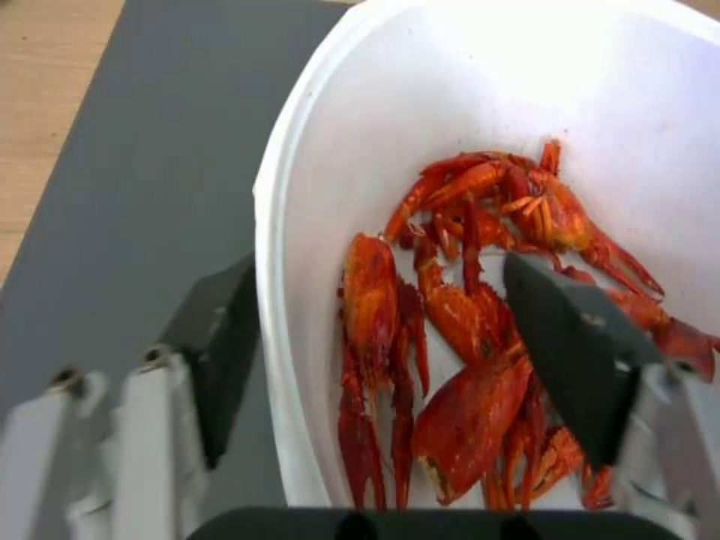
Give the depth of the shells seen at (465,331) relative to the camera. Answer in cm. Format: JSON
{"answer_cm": 16.6}
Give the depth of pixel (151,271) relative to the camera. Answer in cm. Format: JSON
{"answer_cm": 19.4}
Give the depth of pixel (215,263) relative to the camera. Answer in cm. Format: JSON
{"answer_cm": 19.9}
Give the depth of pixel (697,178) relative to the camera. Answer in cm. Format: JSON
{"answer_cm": 16.6}
